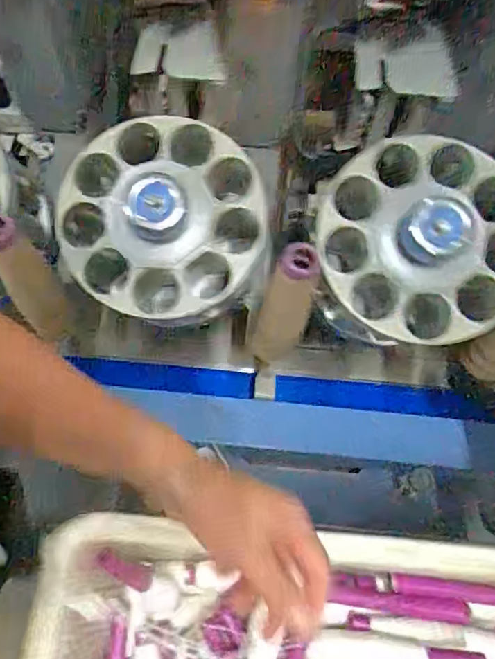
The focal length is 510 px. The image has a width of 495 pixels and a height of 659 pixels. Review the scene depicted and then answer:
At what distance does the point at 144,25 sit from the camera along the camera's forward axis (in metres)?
0.670

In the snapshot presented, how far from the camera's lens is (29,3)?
0.563 meters

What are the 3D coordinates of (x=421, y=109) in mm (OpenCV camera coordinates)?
(260, -333, 777)

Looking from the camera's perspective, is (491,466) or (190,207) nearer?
(190,207)

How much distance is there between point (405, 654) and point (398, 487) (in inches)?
21.91

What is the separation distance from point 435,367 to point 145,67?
32.17 inches

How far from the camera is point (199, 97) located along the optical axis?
764mm

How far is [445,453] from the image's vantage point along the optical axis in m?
1.055

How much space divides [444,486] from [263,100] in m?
0.819

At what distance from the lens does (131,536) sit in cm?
45.1

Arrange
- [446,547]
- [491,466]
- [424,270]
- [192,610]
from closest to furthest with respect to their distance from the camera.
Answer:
[446,547] → [424,270] → [192,610] → [491,466]

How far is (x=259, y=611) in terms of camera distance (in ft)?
1.955

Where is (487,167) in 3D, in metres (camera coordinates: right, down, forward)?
(0.273, -0.187, 0.596)

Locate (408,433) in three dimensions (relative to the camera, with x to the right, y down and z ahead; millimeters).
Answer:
(326, 210, 1077)

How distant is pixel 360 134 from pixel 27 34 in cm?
50.5

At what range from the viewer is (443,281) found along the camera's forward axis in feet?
1.909

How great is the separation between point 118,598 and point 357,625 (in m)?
0.275

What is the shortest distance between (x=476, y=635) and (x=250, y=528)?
40.3 cm

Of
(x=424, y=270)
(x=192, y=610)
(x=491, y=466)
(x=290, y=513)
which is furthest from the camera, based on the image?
(x=491, y=466)

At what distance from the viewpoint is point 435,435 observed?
1.062 meters

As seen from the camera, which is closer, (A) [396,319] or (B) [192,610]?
(A) [396,319]

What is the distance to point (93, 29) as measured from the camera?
60.2 cm
